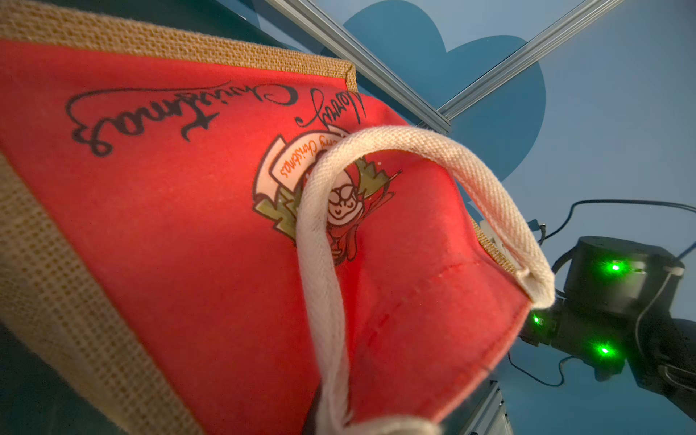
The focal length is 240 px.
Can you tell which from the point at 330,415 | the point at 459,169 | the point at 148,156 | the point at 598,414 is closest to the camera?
the point at 330,415

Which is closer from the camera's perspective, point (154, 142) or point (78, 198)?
point (78, 198)

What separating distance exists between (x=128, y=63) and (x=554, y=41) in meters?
0.736

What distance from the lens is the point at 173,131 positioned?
0.108m

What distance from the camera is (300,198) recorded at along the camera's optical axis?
13.0 cm

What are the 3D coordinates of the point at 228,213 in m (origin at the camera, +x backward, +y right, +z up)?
(-0.107, -0.050, 0.003)

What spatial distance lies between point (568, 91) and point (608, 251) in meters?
0.459

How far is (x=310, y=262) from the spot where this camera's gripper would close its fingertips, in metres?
0.038

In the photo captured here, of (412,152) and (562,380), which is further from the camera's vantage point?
(562,380)

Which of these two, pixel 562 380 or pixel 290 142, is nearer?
pixel 290 142

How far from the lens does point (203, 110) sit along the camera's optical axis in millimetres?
120

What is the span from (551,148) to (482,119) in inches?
6.58

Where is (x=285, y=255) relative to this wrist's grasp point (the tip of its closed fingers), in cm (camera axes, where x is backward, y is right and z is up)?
(-2.2, -2.8, 3.6)

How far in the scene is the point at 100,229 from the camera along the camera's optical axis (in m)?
0.082

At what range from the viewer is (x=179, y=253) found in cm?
9.2

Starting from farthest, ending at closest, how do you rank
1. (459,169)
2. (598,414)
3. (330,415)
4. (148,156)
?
(598,414) > (459,169) > (148,156) > (330,415)

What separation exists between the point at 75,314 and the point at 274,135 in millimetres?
102

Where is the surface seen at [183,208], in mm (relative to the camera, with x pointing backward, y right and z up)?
(-97, -64, 5)

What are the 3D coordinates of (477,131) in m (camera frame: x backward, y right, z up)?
(-0.641, 0.356, 0.223)

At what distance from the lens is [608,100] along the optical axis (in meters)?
0.481

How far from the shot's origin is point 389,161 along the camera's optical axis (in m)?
0.143

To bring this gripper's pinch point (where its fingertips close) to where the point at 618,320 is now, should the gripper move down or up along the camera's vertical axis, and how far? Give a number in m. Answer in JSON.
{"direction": "down", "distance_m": 0.038}

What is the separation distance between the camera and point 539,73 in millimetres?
548

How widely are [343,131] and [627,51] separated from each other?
2.188 feet

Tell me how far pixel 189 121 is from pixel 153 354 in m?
0.092

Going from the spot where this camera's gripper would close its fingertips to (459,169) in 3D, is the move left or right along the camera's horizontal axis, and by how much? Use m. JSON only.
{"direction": "right", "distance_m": 0.061}

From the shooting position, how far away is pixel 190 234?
0.095m
